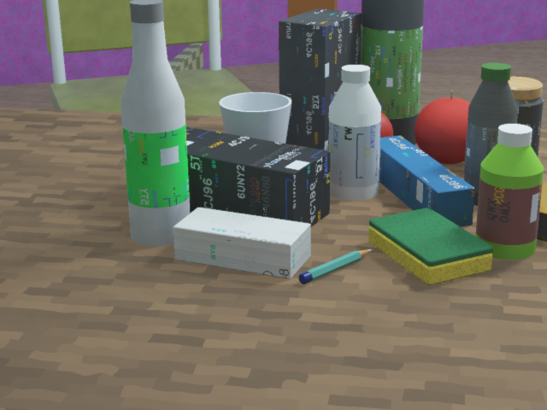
Input: Point (99, 138) vs the bottle near (355, 137), which is nearer the lens? Reply in plain English.
Output: The closer one is the bottle near (355, 137).
Input: Tell me the distance between the camera and the box near (424, 181). Reply in plain English.
Output: Its depth is about 0.961 m.
Input: If you measured straight from the box near (424, 181) to the bottle near (355, 137) with a ruler, what would you get? Reply in plain English.
Output: It comes to 0.091 m.
